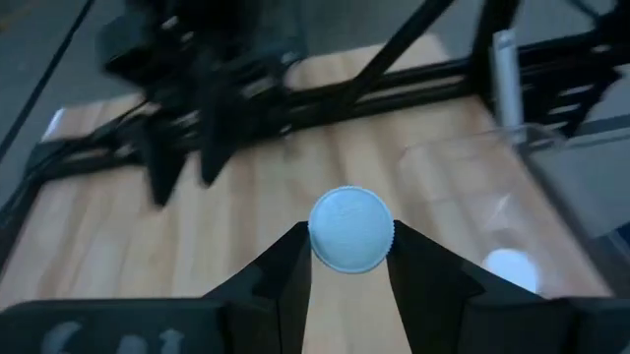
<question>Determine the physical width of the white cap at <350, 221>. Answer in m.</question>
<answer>0.024 m wide.</answer>
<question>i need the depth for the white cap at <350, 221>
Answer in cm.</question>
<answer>Approximately 9.1 cm.</answer>
